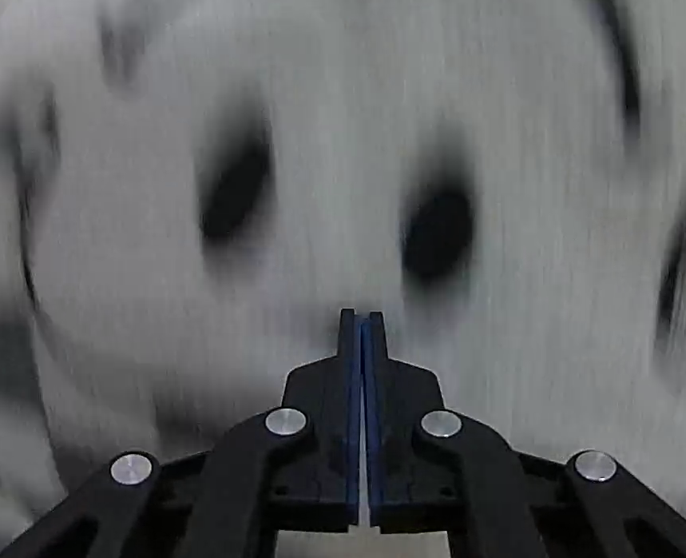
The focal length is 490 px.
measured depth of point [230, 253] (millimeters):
135
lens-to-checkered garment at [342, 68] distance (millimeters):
120
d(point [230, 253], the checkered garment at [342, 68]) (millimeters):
58
